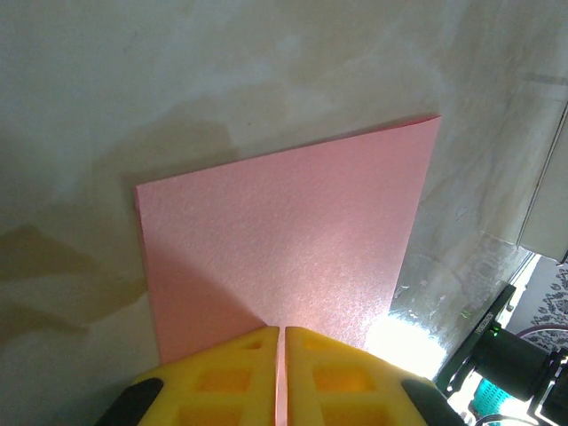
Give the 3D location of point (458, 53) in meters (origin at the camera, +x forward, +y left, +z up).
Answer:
(0.103, -0.054, 0.049)

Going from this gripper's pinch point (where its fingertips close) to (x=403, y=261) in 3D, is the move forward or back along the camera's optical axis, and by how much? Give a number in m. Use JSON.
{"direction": "forward", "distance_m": 0.047}

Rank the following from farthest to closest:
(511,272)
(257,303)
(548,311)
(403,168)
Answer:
1. (548,311)
2. (511,272)
3. (403,168)
4. (257,303)

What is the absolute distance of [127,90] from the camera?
44mm

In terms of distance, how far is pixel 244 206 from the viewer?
0.219 feet

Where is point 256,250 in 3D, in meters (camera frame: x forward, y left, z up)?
(0.074, 0.005, -0.007)

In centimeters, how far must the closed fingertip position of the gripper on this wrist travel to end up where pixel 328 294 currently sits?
2.2

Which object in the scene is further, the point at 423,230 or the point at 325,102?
the point at 423,230

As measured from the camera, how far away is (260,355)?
0.242ft

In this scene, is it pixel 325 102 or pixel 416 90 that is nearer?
pixel 325 102

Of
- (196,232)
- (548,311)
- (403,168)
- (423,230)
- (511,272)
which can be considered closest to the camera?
(196,232)

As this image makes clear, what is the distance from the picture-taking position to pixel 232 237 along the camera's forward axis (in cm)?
6.8

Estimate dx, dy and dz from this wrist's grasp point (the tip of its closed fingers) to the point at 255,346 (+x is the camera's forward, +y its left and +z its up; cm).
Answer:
(-1.4, 0.6, 0.4)

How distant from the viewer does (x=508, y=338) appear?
1.287 ft

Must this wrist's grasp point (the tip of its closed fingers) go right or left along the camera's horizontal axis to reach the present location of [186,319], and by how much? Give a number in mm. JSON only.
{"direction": "left", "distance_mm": 19}

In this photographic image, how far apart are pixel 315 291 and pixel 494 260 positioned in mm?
272

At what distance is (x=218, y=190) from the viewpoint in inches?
2.41

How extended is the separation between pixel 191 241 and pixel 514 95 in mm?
166

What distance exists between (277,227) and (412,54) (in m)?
0.055

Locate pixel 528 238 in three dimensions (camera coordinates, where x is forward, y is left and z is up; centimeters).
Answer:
(33.8, -24.5, -2.2)

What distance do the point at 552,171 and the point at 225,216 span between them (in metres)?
0.324

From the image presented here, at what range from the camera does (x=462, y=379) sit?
382 mm

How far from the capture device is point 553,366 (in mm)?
360

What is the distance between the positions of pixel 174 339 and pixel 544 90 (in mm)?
225

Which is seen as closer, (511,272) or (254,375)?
(254,375)

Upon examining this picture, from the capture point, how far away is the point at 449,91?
0.358ft
